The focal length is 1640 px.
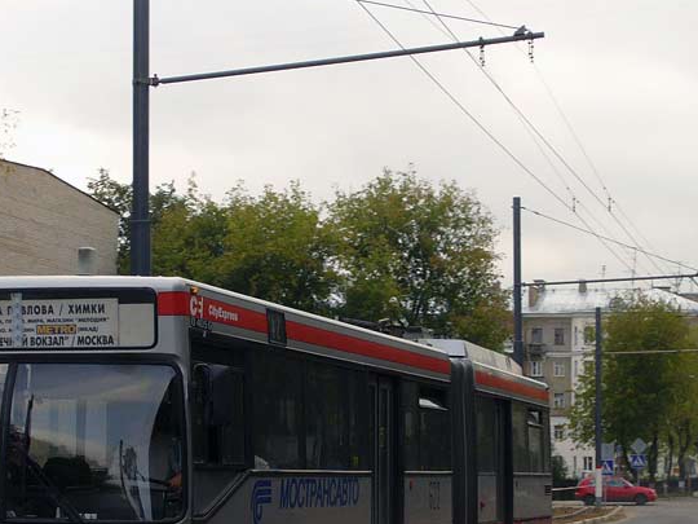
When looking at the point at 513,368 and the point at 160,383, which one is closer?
the point at 160,383

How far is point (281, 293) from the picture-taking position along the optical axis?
209 ft

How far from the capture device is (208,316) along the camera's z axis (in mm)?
11524

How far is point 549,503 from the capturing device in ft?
81.9

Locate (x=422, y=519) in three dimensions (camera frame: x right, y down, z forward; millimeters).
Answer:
(774, 2725, 17273)

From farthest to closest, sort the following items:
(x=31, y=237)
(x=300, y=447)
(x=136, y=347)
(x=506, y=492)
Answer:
(x=31, y=237), (x=506, y=492), (x=300, y=447), (x=136, y=347)

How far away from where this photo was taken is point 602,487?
249 ft

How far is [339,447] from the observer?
1464 centimetres

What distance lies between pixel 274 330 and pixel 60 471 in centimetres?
277

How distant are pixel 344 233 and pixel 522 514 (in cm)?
4879

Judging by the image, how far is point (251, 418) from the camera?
1244cm

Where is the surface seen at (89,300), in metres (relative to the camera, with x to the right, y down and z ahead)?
(-1.74, 0.26, 11.00)

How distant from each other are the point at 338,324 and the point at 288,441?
5.89 ft

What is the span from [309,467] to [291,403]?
0.66 meters

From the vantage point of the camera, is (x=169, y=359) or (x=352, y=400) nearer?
(x=169, y=359)

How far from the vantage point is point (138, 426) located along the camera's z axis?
1080cm

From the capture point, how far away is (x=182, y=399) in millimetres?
10919

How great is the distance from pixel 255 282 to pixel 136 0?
148 feet

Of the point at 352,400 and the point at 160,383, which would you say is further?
the point at 352,400

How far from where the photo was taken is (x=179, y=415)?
10883mm

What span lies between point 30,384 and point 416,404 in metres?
7.03

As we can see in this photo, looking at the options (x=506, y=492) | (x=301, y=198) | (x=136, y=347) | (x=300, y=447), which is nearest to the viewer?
(x=136, y=347)

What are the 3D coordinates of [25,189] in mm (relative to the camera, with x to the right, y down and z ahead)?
(-10958, -2445, 55553)
